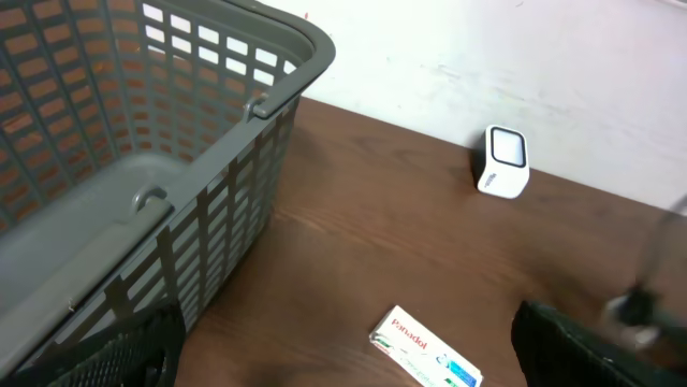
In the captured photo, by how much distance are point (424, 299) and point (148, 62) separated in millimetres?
462

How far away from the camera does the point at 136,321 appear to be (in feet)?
0.26

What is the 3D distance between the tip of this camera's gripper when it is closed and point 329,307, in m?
0.36

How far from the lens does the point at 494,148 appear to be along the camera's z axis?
651 millimetres

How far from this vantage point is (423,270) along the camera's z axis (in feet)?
1.68

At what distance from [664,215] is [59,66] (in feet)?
3.57

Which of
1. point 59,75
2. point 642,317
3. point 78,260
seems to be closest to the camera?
point 78,260

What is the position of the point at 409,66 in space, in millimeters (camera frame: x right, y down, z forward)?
(124, -249, 681)

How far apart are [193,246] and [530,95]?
66.2cm

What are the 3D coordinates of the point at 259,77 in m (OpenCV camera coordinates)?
(-0.099, -0.131, 0.395)

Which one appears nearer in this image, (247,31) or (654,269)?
(247,31)

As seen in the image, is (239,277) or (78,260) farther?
(239,277)

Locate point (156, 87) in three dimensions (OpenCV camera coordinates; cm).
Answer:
(-23.8, -13.2, 43.3)

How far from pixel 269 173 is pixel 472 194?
0.44 m

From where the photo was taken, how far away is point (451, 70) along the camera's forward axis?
0.67 meters

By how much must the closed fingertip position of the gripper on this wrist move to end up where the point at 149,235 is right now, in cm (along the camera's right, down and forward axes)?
(-8.6, -1.5, 5.8)

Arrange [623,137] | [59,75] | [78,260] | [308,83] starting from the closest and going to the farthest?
[78,260] < [308,83] < [59,75] < [623,137]

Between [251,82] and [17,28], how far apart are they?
0.21 m

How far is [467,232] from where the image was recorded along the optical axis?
58.4 centimetres

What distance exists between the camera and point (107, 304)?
17.7 centimetres

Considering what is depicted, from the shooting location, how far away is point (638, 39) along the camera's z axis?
1.875 ft

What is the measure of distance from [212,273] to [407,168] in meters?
0.44

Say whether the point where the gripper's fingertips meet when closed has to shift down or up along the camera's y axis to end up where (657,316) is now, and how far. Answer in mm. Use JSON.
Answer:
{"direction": "down", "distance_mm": 76}

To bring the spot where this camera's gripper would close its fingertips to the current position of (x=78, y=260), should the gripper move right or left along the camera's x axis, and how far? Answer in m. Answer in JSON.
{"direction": "left", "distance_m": 0.103}

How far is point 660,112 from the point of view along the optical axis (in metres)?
0.64

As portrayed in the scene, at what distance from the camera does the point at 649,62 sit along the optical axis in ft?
1.94

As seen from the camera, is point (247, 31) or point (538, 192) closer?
point (247, 31)
